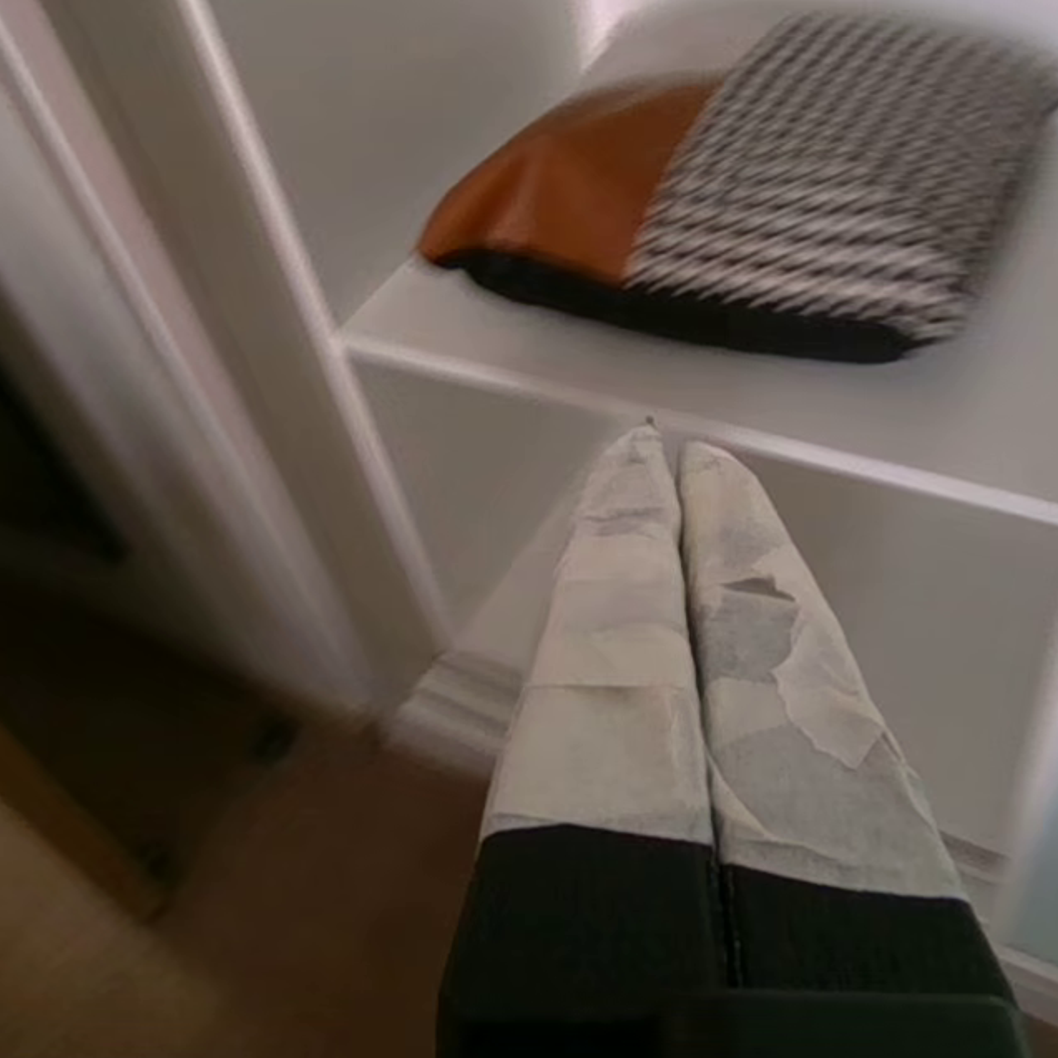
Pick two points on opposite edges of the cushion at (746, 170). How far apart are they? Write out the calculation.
True size ~ 35.0 cm
Endpoints: (522, 132), (1008, 216)
Size in the image = sqrt((1008 - 522)**2 + (216 - 132)**2) = 493 px
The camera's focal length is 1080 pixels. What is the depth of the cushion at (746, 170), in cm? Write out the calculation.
Depth = focal length * true size / size in the image = 1080 * 35.0 / 493 = 76.7 cm
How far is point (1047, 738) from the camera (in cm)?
63.3
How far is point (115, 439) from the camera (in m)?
0.960
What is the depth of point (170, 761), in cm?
126.6
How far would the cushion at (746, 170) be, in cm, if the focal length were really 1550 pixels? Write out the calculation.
Depth = focal length * true size / size in the image = 1550 * 35.0 / 493 = 110.0 cm
